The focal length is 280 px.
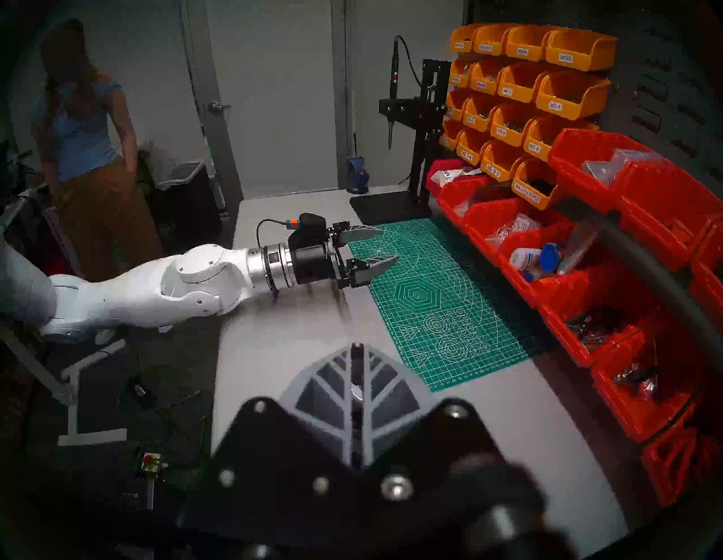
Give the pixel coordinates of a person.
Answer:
(85, 157)

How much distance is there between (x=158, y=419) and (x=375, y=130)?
200.3 cm

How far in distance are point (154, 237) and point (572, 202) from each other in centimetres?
166.1

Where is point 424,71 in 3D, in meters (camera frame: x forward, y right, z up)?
(0.585, 0.157, 0.485)

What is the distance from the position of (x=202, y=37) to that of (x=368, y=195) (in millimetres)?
1848

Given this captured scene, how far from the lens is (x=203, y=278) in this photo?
381 mm

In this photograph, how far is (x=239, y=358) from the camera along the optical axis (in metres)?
0.416

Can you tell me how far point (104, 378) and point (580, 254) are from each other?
2007mm

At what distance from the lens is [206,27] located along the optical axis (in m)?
1.437

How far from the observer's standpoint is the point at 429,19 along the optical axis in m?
0.868

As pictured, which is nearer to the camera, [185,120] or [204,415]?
[204,415]

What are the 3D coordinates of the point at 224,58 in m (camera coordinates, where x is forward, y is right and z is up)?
(1.607, -0.900, 1.501)

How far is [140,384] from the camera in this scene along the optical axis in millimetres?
1231

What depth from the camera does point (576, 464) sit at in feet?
0.950

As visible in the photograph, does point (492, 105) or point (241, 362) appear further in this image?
point (492, 105)

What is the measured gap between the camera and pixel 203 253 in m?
0.399

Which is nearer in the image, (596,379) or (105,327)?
(596,379)

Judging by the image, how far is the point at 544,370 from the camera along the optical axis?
0.399 metres
